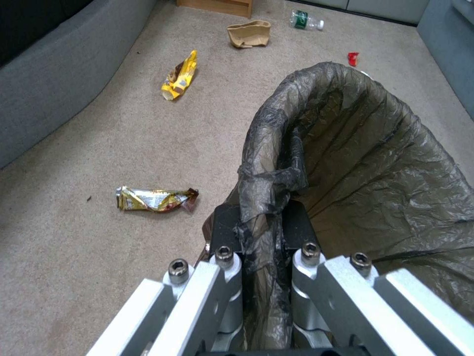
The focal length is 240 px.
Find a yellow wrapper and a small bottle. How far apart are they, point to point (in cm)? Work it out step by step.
Yellow wrapper: at (180, 77), depth ≈ 83.4 cm
Small bottle: at (306, 21), depth ≈ 117.7 cm
Gap across the image ≈ 62.6 cm
Depth gap = 117.7 − 83.4 = 34.3 cm
Distance = √(gap across the image² + depth gap²) = √(62.6² + 34.3²) = 71.4 cm
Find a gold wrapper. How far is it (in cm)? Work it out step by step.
Position in the image: (155, 199)
Edges: (116, 198), (195, 201)
Span in the image = √((195 − 116)² + (201 − 198)²) = 79 px
Real span ≈ 18.2 cm
Distance from the camera = focal length × real span / span in the image = 240 × 18.2 / 79 = 55.3 cm
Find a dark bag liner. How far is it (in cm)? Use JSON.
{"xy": [346, 149], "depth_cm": 20.2}
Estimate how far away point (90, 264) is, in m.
0.489
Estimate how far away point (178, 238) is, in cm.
54.1
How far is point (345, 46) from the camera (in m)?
1.138
